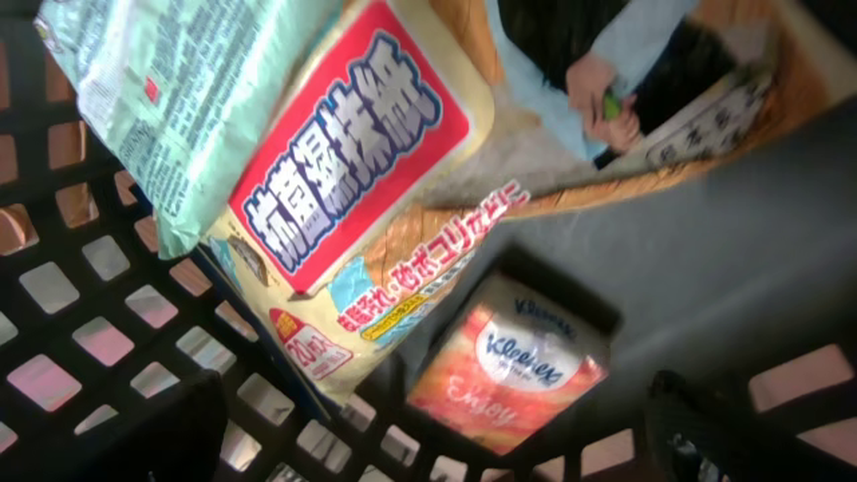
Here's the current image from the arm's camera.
Spin the picture a full turn in its own plane. Which side of the mint-green packet at 188,99 is the brown pack at 725,93 on then, left or right?
right
Does the mint-green packet at 188,99 appear somewhere other than right of the photo's centre?
yes
If this photo were turned upside down, would the brown pack at 725,93 show up to the right or left of the orange Kleenex tissue pack at 516,362?
left
Suppose the image is rotated 180 degrees. Which of the orange Kleenex tissue pack at 516,362 or the brown pack at 725,93 would end up nearer the bottom edge?
the brown pack
With a depth crop keeping only points closer than some threshold, which of the mint-green packet at 188,99 or the orange Kleenex tissue pack at 516,362 could be kept while the other is removed?
the mint-green packet
Would the lens need a shorter focus distance for the orange Kleenex tissue pack at 516,362 than for the mint-green packet at 188,99?
no
